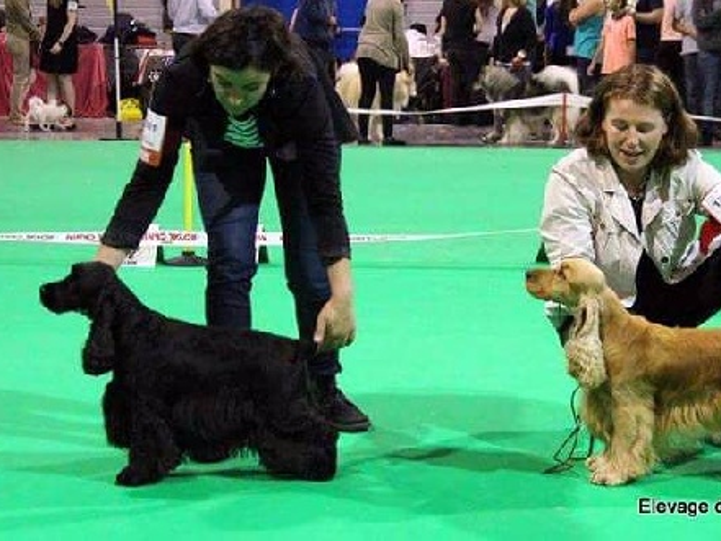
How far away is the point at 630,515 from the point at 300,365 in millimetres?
767

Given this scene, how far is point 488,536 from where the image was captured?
2.99m

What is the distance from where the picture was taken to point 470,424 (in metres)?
3.93

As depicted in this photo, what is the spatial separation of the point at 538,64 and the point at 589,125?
1099 cm

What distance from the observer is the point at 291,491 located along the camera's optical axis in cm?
328

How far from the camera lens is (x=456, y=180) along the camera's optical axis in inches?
405

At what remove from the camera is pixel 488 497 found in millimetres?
3268

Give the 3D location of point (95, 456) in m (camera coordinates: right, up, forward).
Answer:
(-0.62, -0.43, 3.57)

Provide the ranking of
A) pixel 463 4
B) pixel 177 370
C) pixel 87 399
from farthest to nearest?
pixel 463 4 → pixel 87 399 → pixel 177 370

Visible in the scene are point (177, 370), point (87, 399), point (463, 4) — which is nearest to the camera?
point (177, 370)

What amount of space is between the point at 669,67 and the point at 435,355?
899cm

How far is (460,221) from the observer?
8.19 m

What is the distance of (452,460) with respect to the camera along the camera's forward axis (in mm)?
3585

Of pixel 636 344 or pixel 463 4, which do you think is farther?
pixel 463 4

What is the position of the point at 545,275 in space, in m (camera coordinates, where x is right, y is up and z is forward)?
(0.40, -0.01, 3.29)

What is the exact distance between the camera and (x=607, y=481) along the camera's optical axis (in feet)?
10.9

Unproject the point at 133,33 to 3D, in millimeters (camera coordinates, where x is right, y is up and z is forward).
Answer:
(-2353, 2455, 15824)

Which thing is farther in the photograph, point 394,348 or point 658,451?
point 394,348

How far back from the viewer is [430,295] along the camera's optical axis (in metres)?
5.83

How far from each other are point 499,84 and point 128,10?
6.88 meters

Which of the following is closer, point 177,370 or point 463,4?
point 177,370

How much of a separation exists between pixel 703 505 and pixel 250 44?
1.35m

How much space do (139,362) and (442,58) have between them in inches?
481
